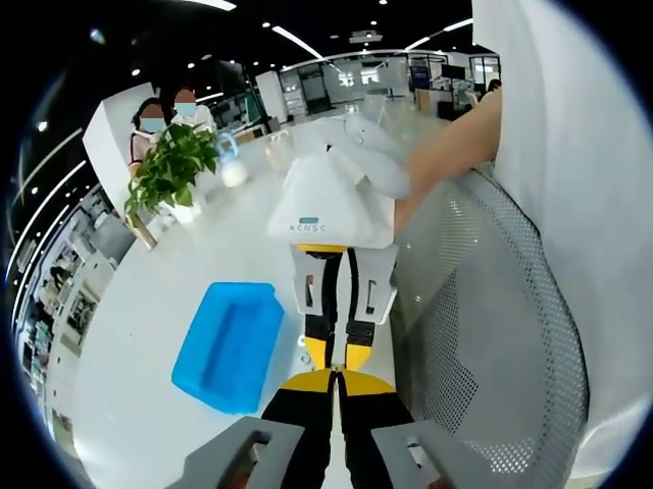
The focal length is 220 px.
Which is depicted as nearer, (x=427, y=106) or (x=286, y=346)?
(x=286, y=346)

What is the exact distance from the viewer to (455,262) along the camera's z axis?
0.797ft

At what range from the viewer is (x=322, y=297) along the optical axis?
0.578ft

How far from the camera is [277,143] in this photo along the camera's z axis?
0.547 m

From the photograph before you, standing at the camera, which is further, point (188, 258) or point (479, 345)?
point (188, 258)

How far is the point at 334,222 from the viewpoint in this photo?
0.096 m

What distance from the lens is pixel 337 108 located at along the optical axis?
4.270 metres

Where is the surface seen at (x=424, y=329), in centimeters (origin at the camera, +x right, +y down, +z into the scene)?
(10.9, 8.2, 24.9)

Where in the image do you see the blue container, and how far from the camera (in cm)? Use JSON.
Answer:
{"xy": [230, 347], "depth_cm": 27.0}

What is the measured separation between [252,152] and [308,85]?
15.107 ft

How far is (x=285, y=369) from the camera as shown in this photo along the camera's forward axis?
0.240 m

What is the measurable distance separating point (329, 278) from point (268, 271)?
0.216 metres

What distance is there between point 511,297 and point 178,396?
0.458 m

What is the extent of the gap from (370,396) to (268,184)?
66.6 cm

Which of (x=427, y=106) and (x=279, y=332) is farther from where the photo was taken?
(x=427, y=106)

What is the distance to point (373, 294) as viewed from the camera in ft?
0.533

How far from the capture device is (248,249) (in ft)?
1.373

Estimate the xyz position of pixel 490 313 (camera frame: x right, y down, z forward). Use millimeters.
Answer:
(152, 49, 174)
